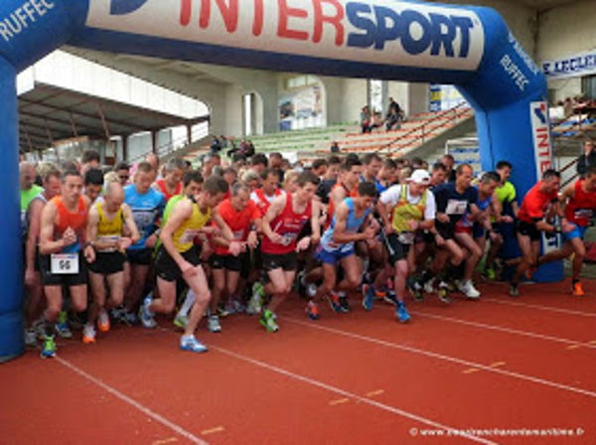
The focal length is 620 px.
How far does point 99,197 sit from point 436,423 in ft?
13.9

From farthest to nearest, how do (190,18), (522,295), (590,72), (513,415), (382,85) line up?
1. (382,85)
2. (590,72)
3. (522,295)
4. (190,18)
5. (513,415)

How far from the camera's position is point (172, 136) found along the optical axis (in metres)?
41.1

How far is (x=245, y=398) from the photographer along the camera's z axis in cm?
469

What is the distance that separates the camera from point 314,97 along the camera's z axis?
3462cm

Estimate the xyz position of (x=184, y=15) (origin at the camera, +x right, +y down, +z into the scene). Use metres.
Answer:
(-1.24, -2.26, 6.75)

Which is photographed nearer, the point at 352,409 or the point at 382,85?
the point at 352,409

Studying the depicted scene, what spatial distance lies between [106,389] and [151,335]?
194 centimetres

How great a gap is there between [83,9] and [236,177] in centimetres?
342

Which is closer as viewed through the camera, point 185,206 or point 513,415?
point 513,415

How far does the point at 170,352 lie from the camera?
611 cm

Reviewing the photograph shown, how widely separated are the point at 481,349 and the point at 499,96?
485 centimetres

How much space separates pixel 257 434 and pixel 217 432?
0.88 feet

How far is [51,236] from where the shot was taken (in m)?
5.88

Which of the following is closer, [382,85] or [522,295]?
[522,295]

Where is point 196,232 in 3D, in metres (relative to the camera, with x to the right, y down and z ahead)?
(-1.05, 0.11, 6.36)

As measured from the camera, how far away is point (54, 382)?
16.8 feet

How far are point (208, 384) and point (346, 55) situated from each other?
188 inches

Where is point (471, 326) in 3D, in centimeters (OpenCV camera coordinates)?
(201, 120, 716)

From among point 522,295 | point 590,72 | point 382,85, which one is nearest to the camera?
point 522,295

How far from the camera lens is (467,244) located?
8750 millimetres

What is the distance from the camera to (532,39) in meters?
24.9

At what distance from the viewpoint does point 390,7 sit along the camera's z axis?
8.23 metres
